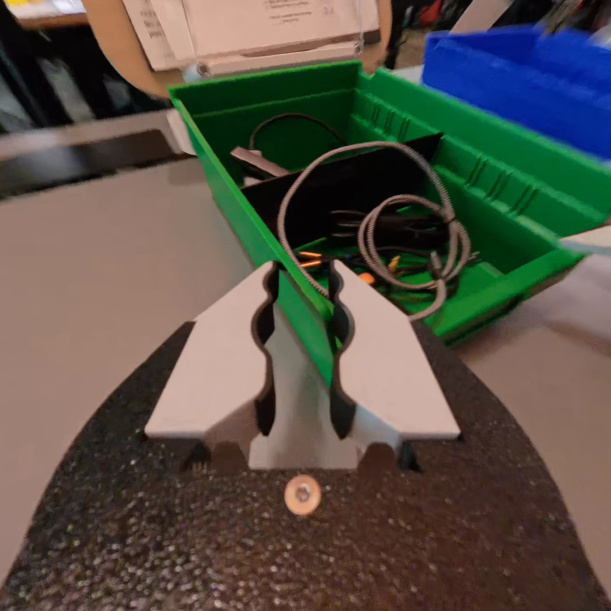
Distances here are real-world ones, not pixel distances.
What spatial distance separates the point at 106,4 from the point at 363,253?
30.5 cm

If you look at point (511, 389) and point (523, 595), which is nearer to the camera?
point (523, 595)

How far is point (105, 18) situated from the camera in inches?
9.52

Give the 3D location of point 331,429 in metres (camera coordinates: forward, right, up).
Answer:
(0.184, 0.016, -0.077)

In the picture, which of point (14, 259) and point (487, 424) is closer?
point (487, 424)

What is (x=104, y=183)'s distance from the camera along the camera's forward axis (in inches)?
13.43

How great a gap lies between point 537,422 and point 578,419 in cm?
2.7

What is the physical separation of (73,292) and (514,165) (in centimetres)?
37.1

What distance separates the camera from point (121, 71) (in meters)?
0.260

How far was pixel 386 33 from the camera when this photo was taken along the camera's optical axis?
36.2 centimetres

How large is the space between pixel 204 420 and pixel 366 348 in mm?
47

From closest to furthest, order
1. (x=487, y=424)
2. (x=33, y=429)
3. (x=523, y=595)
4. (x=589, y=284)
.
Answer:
1. (x=523, y=595)
2. (x=487, y=424)
3. (x=33, y=429)
4. (x=589, y=284)

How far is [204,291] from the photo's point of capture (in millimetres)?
247

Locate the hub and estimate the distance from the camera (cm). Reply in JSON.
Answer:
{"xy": [254, 161], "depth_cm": 27.6}

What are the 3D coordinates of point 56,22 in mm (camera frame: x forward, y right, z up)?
(976, -864, 986)

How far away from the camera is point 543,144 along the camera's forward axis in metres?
0.200

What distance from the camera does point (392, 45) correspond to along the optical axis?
1947mm

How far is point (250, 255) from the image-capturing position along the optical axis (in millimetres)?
259
